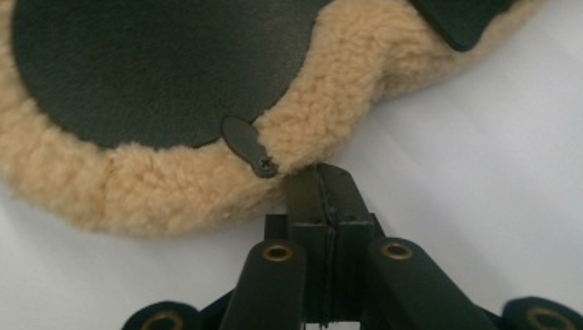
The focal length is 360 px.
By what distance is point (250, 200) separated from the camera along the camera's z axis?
90 millimetres

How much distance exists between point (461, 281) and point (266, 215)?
0.073 metres

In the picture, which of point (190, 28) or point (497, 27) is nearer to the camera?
point (190, 28)

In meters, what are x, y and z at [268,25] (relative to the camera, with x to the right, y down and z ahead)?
(-0.007, -0.040, 0.103)

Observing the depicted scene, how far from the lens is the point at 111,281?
11.1 centimetres

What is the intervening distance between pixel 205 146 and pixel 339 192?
0.036 metres

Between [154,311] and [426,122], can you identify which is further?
[426,122]

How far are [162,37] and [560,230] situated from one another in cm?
14.4

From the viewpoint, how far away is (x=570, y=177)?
131 mm

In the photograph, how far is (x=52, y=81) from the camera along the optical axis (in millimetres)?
94

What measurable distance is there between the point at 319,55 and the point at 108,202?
6.5 cm

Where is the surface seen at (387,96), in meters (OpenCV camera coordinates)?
(0.035, -0.025, 0.131)

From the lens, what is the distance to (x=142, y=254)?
11.3 cm

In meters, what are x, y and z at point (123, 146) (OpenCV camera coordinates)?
(-0.043, -0.005, 0.091)

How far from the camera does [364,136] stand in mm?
130

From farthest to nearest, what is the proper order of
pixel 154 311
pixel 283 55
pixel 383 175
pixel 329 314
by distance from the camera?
1. pixel 383 175
2. pixel 283 55
3. pixel 329 314
4. pixel 154 311

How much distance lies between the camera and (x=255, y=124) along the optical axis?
0.094 metres

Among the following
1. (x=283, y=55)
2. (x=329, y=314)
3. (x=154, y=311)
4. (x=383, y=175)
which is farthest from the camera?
(x=383, y=175)

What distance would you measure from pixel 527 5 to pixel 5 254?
19.8 centimetres

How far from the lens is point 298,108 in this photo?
94 mm

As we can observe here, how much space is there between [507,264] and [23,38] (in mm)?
162

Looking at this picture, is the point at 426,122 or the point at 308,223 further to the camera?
the point at 426,122

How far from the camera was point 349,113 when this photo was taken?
3.71 inches
